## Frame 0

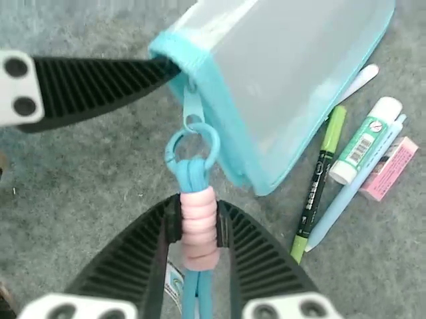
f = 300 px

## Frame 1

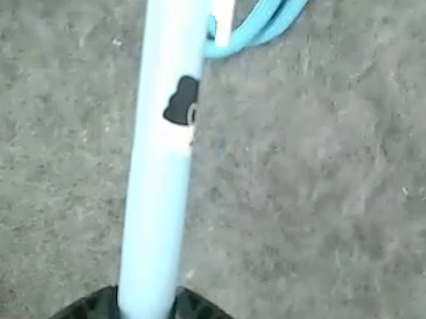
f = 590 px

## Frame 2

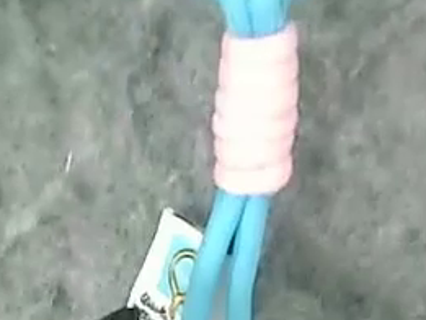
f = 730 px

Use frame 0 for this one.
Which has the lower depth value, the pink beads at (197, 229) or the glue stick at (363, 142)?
the pink beads
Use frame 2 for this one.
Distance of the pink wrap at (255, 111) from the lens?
0.133 meters
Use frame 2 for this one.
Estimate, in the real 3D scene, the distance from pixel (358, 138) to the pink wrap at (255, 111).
0.048 meters
